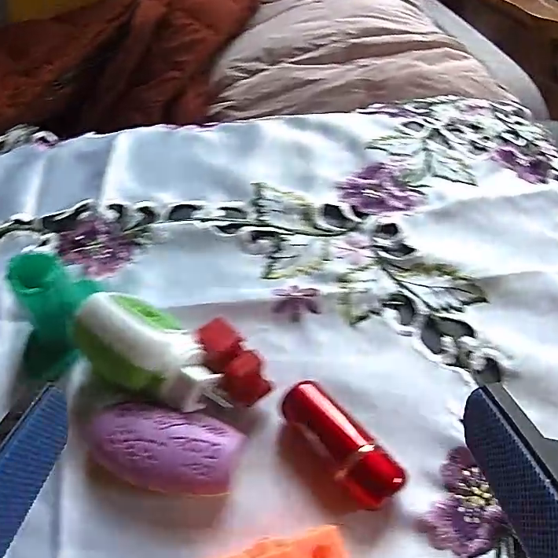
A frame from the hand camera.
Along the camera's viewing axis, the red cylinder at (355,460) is 19.3 cm out.
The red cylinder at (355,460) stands 2.2 cm high.
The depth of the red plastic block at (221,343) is 23.2 cm.
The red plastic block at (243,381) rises 2.6 cm from the table.
